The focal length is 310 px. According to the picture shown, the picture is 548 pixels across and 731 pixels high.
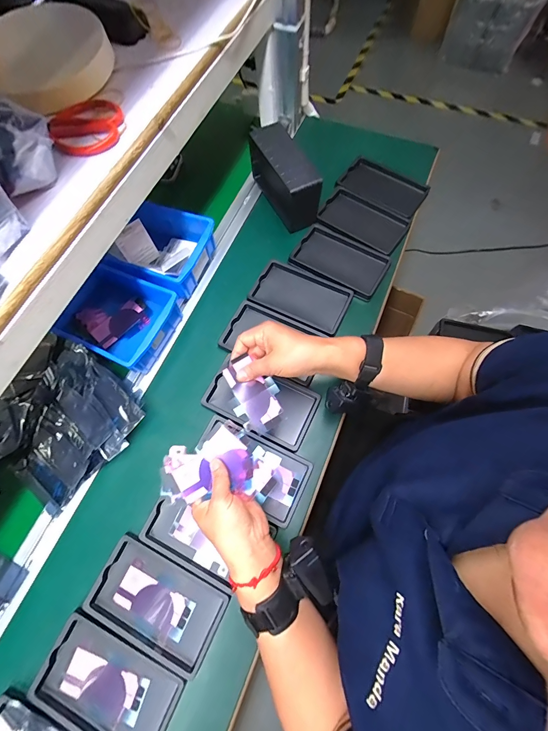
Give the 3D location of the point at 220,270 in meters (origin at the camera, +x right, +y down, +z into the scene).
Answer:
(-0.098, -0.173, 0.568)

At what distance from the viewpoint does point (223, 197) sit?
2.310ft

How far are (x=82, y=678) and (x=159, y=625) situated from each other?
9.8cm

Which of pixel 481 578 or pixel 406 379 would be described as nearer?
pixel 481 578

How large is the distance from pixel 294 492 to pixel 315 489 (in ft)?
0.095

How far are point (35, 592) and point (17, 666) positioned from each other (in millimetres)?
76

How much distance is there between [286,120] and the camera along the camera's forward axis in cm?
64.7

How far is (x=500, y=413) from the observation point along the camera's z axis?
26.1 cm

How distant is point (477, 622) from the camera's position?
0.590ft

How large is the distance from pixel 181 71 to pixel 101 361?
0.393 meters

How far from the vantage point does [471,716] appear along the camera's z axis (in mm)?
152

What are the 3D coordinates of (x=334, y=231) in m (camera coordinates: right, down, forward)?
(0.111, -0.245, 0.574)

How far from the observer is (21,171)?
0.299 m

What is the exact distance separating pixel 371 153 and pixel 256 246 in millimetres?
390

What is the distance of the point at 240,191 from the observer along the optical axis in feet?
2.086

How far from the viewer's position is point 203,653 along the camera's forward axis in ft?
1.228

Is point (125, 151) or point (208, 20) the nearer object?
point (125, 151)

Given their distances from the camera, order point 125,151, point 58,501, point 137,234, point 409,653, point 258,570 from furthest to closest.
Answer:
point 137,234 → point 58,501 → point 125,151 → point 258,570 → point 409,653

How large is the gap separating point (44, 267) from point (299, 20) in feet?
1.890

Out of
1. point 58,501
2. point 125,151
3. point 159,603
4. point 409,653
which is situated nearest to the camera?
point 409,653

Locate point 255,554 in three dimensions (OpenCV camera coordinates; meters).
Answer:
(-0.020, 0.197, 0.326)

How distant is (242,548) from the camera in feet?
1.063

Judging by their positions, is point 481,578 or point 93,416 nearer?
point 481,578
